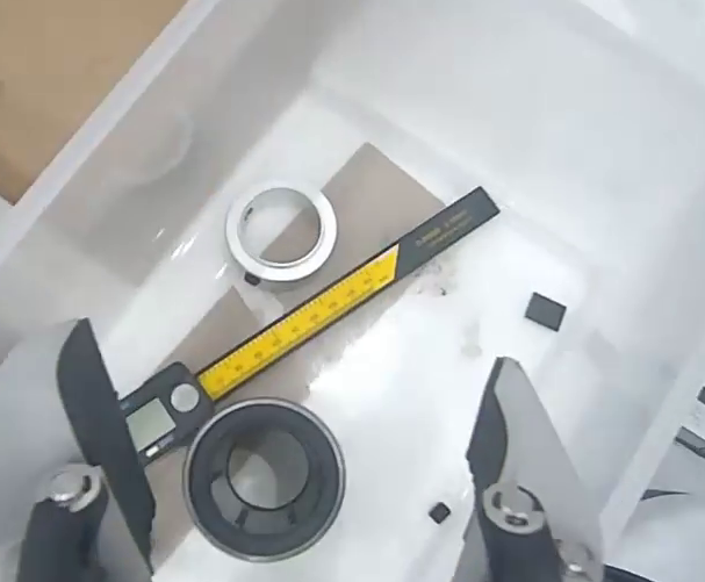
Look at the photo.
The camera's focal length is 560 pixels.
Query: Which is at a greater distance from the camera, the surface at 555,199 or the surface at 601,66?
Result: surface at 555,199
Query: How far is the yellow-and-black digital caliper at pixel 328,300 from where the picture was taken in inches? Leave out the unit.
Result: 9.8
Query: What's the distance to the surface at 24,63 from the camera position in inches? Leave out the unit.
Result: 10.7
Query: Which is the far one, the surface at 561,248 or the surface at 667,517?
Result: surface at 667,517
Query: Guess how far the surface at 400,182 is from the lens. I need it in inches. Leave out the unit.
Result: 11.0
